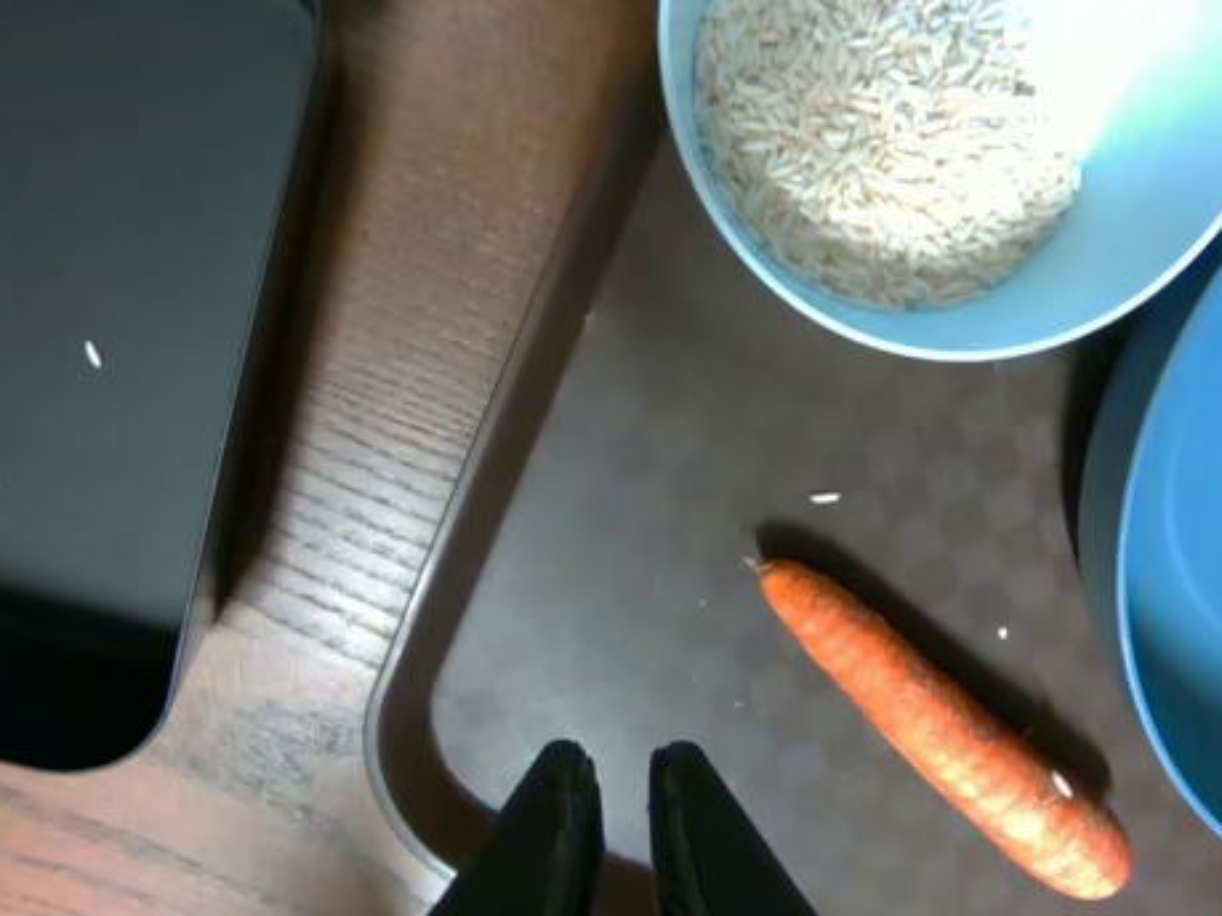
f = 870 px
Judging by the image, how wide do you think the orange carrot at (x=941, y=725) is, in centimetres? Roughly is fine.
2cm
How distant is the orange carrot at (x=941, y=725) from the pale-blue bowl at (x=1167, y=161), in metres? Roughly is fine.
0.14m
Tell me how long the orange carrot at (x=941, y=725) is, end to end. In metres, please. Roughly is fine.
0.12m
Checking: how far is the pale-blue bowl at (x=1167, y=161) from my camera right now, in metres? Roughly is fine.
0.18m
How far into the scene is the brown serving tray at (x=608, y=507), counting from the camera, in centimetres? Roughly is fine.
22cm
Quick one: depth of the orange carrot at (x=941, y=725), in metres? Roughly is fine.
0.21m
